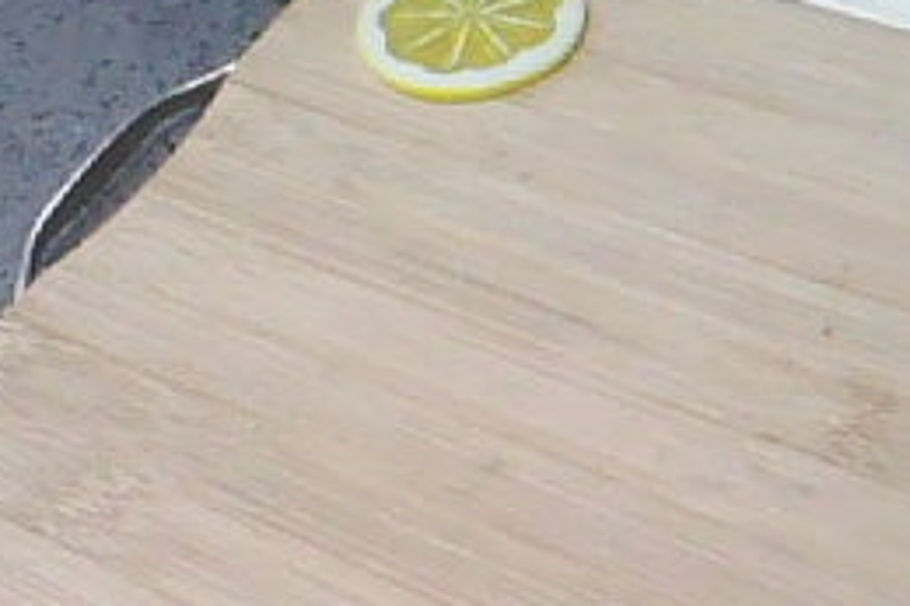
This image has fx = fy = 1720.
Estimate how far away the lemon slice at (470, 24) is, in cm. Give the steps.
Real span ≈ 5.7 cm
Edge pixels: (358, 24), (582, 24)
Apparent span = 582 − 358 = 224 px
Depth = focal length × real span / apparent span = 1720 × 5.7 / 224 = 43.8 cm
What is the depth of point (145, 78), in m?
0.472
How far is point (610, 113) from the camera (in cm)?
41.6
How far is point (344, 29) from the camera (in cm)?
44.8
